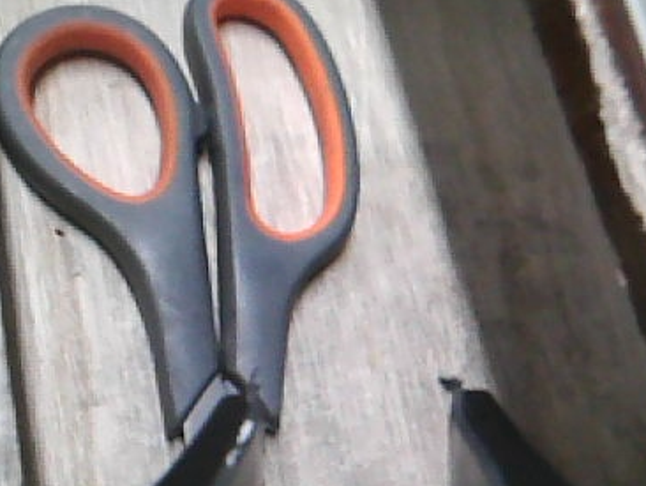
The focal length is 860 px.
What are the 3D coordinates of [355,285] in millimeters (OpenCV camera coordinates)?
(8, 10, 199)

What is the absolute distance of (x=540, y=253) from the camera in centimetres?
22.0

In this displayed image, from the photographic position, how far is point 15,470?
0.421 ft

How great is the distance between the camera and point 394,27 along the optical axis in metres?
0.228

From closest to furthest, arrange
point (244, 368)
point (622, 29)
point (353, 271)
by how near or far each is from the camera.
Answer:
point (622, 29) < point (244, 368) < point (353, 271)

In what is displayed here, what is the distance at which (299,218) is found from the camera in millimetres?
199

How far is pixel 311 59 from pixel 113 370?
87 millimetres

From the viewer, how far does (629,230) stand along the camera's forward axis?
13.5cm

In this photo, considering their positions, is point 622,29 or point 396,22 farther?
point 396,22

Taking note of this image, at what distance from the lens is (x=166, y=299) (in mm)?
176

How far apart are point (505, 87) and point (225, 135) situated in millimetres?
86

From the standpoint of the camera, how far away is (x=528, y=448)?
0.097 meters

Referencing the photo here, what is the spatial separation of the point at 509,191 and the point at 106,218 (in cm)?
10.4

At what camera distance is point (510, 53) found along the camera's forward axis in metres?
0.239

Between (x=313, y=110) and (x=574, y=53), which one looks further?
(x=313, y=110)

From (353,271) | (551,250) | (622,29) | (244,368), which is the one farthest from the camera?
(551,250)

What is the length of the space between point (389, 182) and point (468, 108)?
0.035 metres

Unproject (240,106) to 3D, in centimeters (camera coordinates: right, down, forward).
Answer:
(-1.9, -3.1, 19.7)

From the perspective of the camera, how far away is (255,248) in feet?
0.602

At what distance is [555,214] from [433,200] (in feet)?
0.117

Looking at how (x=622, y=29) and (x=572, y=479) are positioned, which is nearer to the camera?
(x=622, y=29)

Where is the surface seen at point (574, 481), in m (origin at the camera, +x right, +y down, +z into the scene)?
(0.059, 0.056, 0.201)
